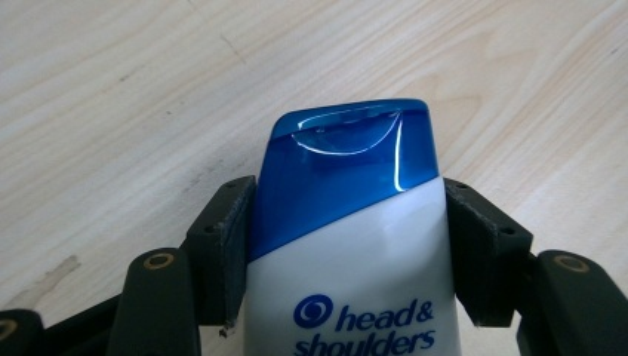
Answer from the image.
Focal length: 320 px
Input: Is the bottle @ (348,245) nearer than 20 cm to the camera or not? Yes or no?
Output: yes
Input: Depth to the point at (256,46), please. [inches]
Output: 6.0 in
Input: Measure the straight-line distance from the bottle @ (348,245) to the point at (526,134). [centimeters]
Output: 12.6 cm
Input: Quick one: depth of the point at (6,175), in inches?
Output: 5.3 in
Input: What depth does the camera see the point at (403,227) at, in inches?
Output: 3.0 in
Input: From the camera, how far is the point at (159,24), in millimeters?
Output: 152 mm
